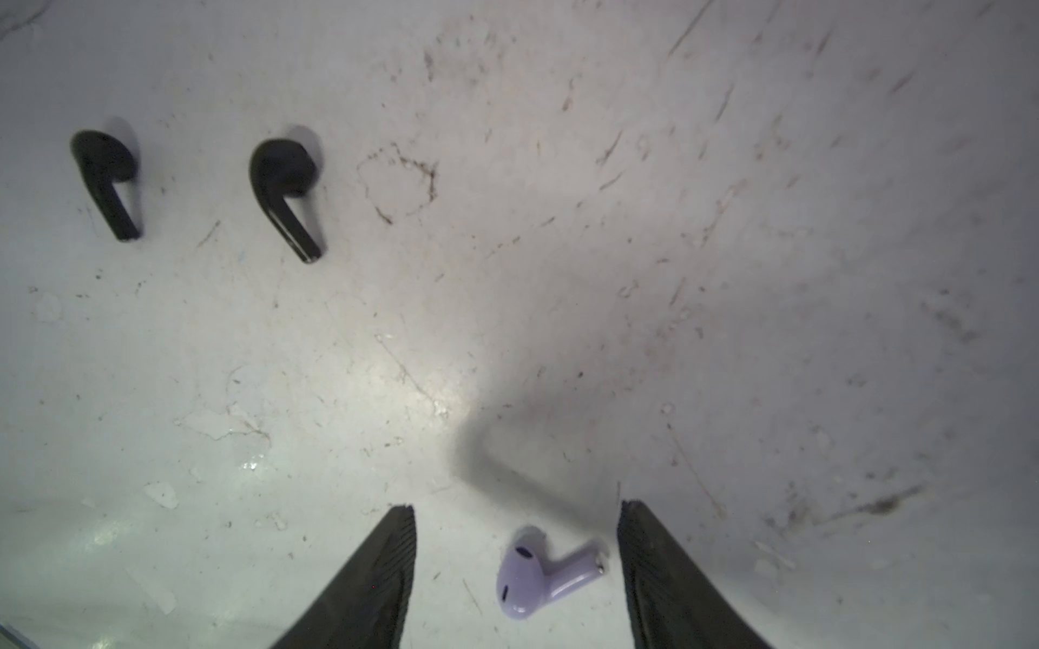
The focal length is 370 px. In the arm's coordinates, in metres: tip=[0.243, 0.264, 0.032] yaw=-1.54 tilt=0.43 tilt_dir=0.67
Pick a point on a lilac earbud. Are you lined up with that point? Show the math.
Lilac earbud: at (540, 574)
Spot straight below the gripper: (523, 486)
Gap right in the picture ≈ 0.006 m
Gap up in the picture ≈ -0.024 m
Picture right, in the arm's axes = (cos(yaw), sin(yaw)) = (cos(-1.54), sin(-1.54)) = (0.031, -1.000)
Picture up, in the arm's axes = (-sin(yaw), cos(yaw)) = (1.000, 0.031)
Move = gap right · picture right + gap up · picture up = 0.006 · (0.031, -1.000) + (-0.024) · (1.000, 0.031) = (-0.024, -0.007) m
Goal = tip + move = (0.243, 0.264) + (-0.024, -0.007) = (0.219, 0.257) m
Length of the move = √((-0.024)² + (-0.007)²) = 0.025 m
Lined up (within 0.02 m)? 0.025 ≥ 0.02, so no
